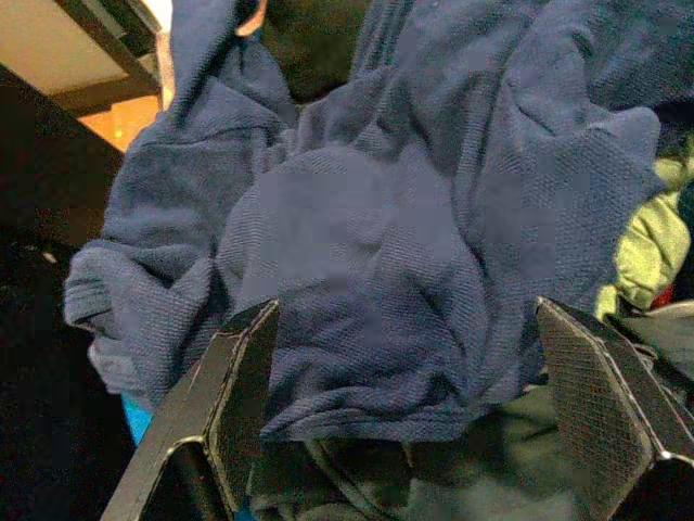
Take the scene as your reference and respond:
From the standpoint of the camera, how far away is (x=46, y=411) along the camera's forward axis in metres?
0.184

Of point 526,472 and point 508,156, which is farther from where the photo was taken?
point 526,472

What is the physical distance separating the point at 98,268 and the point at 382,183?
11.4cm

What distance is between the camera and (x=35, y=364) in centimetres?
18.6

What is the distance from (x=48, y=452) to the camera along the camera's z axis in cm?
18.0

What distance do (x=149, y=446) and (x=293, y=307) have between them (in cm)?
9.2

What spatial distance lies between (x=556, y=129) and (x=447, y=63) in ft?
0.178

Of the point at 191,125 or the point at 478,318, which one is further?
the point at 191,125

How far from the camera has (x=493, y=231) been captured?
131 mm

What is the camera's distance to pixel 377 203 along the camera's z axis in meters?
0.173

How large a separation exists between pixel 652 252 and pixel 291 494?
212 mm

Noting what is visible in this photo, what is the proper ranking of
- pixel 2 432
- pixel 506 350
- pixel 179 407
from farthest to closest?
pixel 2 432 > pixel 506 350 > pixel 179 407

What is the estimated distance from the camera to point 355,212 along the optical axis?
0.173m

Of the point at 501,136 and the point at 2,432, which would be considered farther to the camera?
the point at 2,432

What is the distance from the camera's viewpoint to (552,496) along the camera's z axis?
17.2 cm

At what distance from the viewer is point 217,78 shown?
0.191 meters

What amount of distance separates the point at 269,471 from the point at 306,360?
55mm

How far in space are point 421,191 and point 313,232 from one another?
4.3 cm

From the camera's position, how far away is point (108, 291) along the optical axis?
15.6cm

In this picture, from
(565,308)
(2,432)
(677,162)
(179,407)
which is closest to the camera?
(179,407)

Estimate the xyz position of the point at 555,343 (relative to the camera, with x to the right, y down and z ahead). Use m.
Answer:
(0.046, 0.019, 0.099)

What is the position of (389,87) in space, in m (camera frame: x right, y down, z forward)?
(0.015, -0.066, 0.170)

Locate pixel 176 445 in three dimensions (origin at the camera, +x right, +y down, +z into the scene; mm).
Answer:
(-26, 27, 65)
